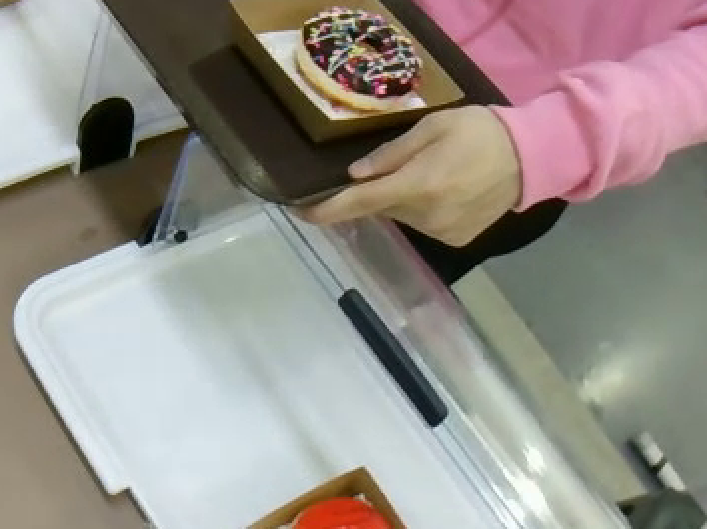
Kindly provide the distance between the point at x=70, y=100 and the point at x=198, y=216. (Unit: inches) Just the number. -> 8.4
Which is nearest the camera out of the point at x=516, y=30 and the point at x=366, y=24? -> point at x=366, y=24
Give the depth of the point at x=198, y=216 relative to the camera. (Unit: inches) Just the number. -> 23.6
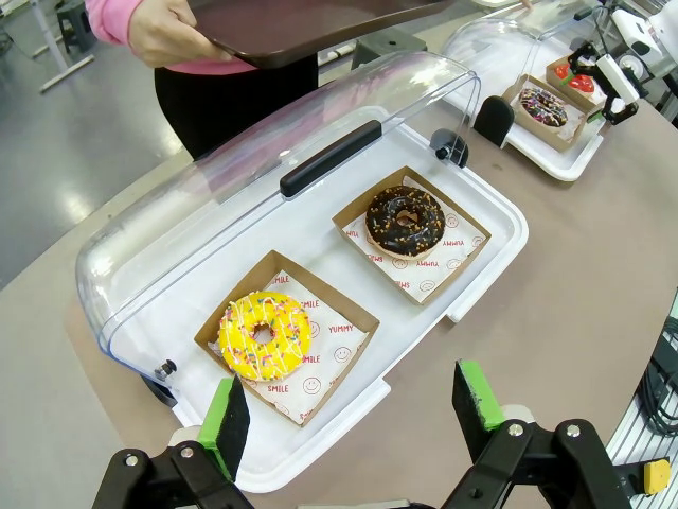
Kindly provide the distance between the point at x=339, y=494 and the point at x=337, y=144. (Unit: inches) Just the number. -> 12.5
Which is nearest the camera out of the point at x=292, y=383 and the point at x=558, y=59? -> point at x=292, y=383
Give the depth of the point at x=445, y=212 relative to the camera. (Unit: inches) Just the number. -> 18.2
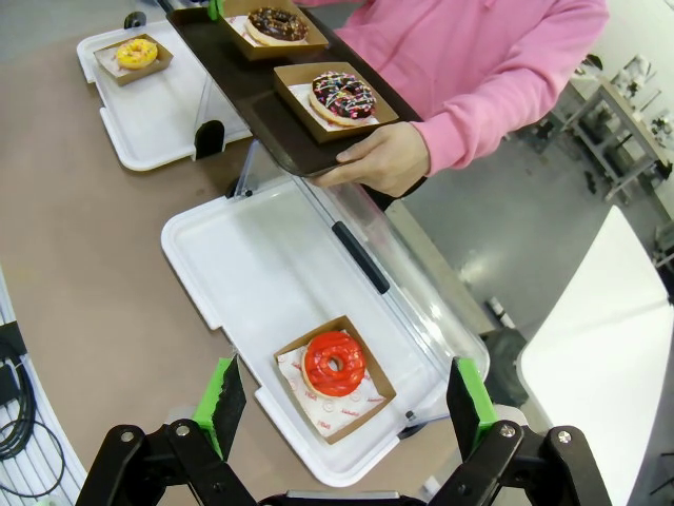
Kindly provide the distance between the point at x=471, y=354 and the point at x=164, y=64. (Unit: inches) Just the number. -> 30.7
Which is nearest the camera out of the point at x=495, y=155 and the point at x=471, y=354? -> point at x=471, y=354
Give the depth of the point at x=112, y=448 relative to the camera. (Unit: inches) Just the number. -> 3.1
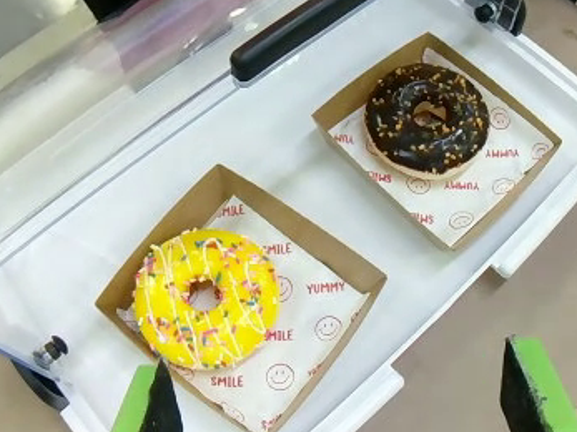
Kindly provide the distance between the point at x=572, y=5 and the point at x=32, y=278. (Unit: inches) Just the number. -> 21.1
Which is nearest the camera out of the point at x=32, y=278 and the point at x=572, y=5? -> point at x=32, y=278
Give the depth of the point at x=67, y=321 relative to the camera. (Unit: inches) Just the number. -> 15.5
